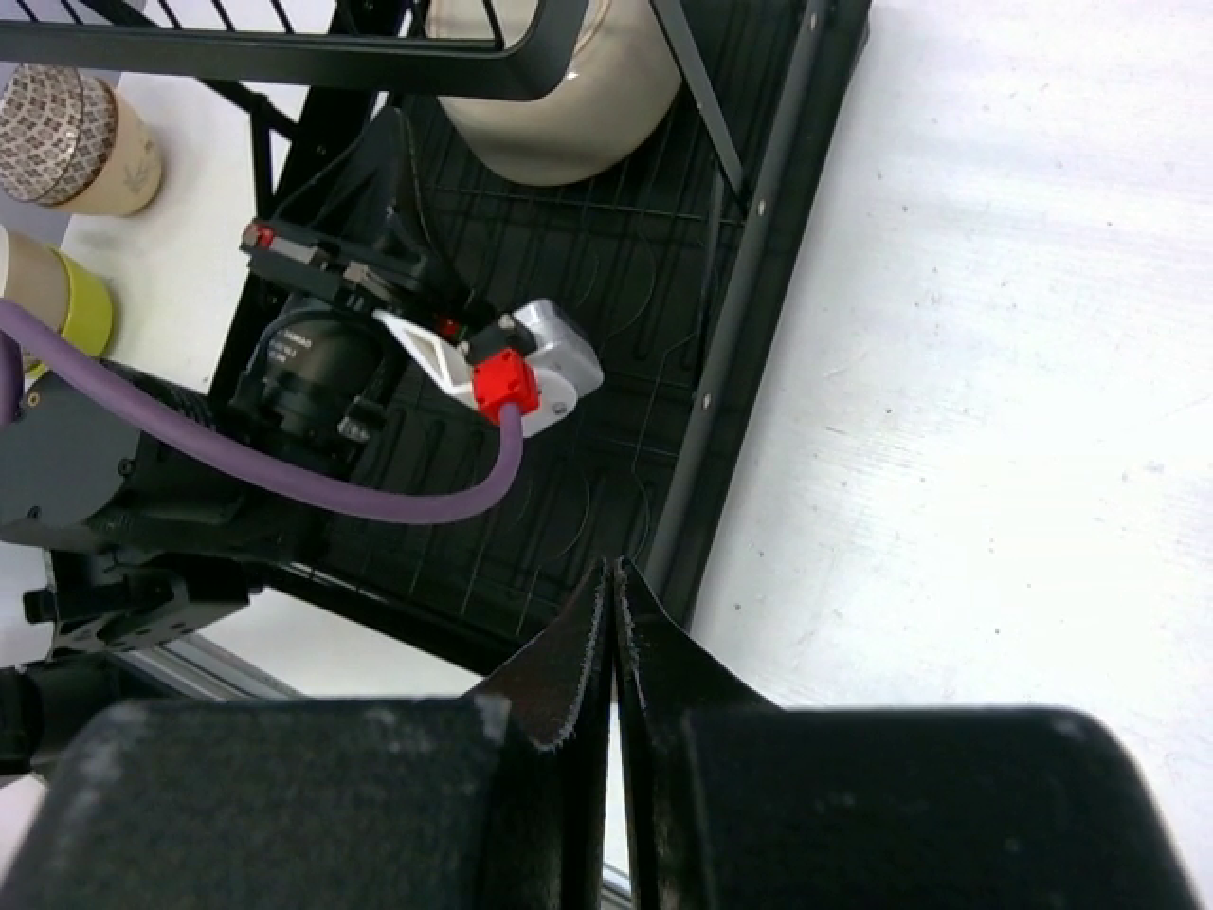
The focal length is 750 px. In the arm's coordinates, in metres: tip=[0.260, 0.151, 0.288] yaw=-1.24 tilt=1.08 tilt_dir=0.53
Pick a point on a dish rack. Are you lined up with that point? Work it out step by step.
Dish rack: pixel (668, 254)
Going straight down, the gripper lands at: (803, 580)
Gap right in the picture ≈ -0.062 m
Gap up in the picture ≈ 0.182 m
Picture right, in the arm's axes = (cos(yaw), sin(yaw)) = (cos(-1.24), sin(-1.24)) = (0.325, -0.946)
Picture up, in the arm's axes = (-sin(yaw), cos(yaw)) = (0.946, 0.325)
Move = gap right × picture right + gap up × picture up = -0.062 × (0.325, -0.946) + 0.182 × (0.946, 0.325) = (0.152, 0.118) m
Goal = tip + move = (0.260, 0.151) + (0.152, 0.118) = (0.412, 0.269) m
Distance to move = √(0.152² + 0.118²) = 0.192 m
Lined up (within 0.02 m)? 0.192 ≥ 0.02, so no
